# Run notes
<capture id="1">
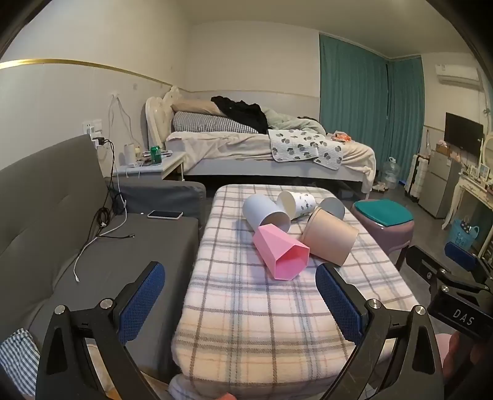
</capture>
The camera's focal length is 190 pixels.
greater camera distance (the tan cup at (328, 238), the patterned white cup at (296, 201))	The patterned white cup.
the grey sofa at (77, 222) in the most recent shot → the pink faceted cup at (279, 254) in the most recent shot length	787 mm.
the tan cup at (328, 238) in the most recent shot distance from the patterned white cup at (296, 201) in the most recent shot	146 mm.
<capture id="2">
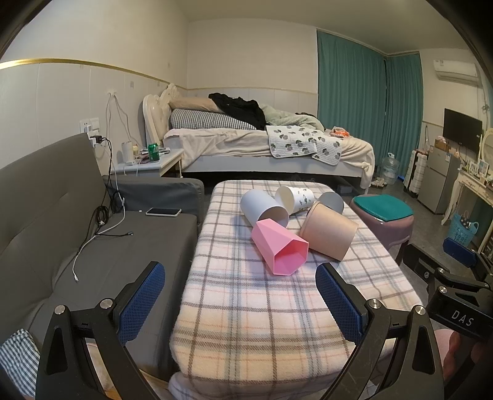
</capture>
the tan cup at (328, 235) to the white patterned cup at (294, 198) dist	145 mm.
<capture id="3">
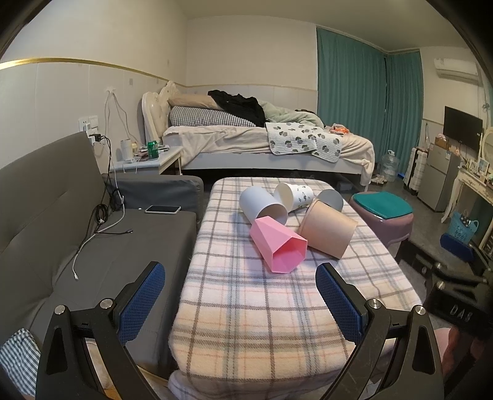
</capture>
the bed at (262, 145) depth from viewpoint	1495 mm.
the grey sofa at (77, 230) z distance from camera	565 mm.
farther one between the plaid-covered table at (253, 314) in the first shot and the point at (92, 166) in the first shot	The point at (92, 166) in the first shot.
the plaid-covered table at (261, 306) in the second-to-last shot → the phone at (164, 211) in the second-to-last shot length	735 mm.
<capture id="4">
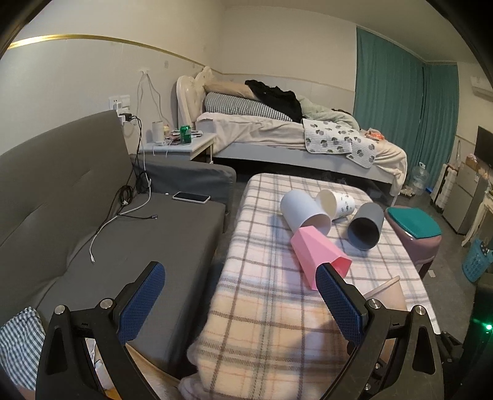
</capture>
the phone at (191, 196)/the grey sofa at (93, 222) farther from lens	The phone.
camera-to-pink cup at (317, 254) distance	241 mm.
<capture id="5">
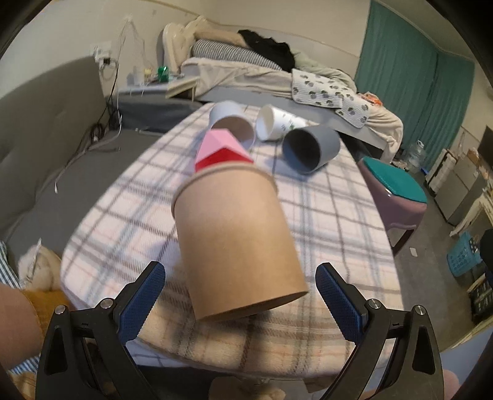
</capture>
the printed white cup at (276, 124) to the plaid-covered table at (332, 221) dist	194 mm.
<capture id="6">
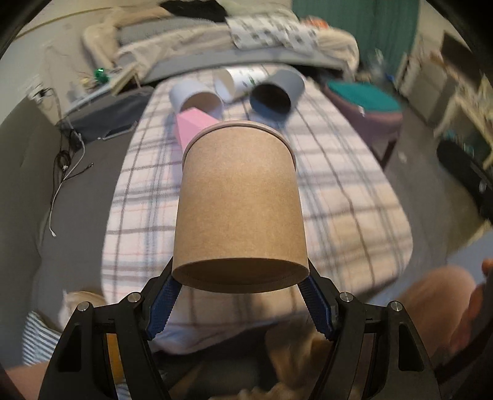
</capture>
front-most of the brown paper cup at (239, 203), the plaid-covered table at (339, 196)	The brown paper cup.
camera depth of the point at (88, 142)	661 mm.
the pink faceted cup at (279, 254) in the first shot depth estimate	263 mm.
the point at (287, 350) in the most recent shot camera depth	137 mm.
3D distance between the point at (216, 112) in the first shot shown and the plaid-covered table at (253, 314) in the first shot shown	1809 mm.
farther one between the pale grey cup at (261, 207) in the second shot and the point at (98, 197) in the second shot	The point at (98, 197) in the second shot.
